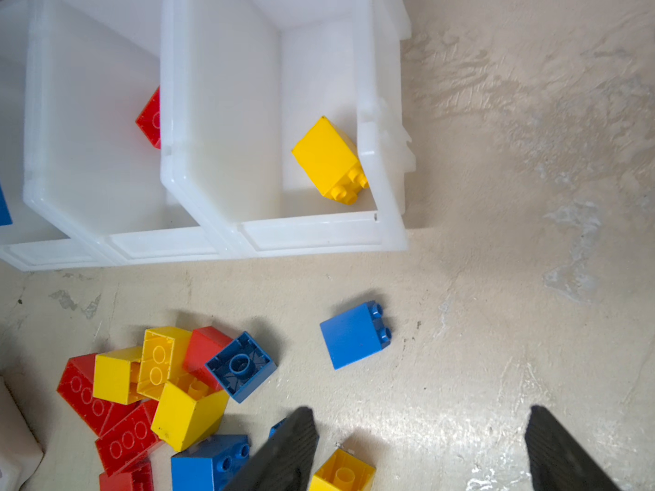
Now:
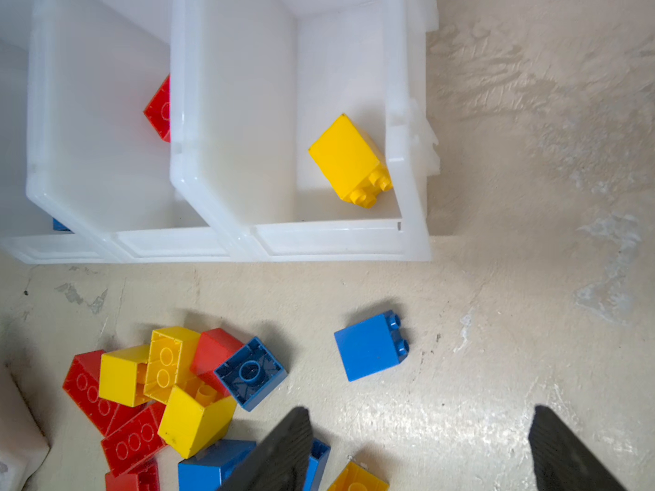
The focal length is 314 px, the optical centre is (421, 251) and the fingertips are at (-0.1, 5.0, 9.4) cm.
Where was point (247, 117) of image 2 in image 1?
[233, 122]
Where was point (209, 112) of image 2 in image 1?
[196, 117]
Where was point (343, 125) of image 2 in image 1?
[323, 127]
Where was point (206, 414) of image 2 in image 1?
[197, 408]
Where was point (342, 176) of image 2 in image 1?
[323, 174]
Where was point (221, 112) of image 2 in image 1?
[208, 117]
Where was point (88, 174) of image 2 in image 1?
[82, 180]
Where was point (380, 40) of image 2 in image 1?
[357, 48]
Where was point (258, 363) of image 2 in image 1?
[248, 356]
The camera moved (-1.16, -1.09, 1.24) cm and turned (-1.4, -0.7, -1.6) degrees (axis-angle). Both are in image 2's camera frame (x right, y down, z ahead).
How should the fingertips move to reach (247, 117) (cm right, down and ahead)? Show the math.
Match in image 1: (233, 122)
Lens distortion: small
With the camera's turn undone = (233, 122) rotated by (1.4, 0.7, 1.6) degrees = (240, 109)
Parallax in y = 109 - 117 = -8 px, too small to triangulate
Depth ~ 18.7 cm
Right of the camera ~ -10.4 cm
Down from the camera ~ -7.5 cm
Offset = (right, down, depth) - fingertips = (-10.4, -7.5, 18.7) - (-0.1, 5.0, 9.4) = (-10.3, -12.5, 9.3) cm
Would the fingertips close on that exact spot? no
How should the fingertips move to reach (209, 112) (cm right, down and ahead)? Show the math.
Match in image 1: (196, 117)
Lens distortion: small
With the camera's turn undone = (196, 117) rotated by (1.4, 0.7, 1.6) degrees = (203, 103)
Parallax in y = 103 - 112 = -9 px, too small to triangulate
Depth ~ 16.4 cm
Right of the camera ~ -11.1 cm
Down from the camera ~ -6.8 cm
Offset = (right, down, depth) - fingertips = (-11.1, -6.8, 16.4) - (-0.1, 5.0, 9.4) = (-11.0, -11.8, 7.0) cm
Would the fingertips close on that exact spot? no
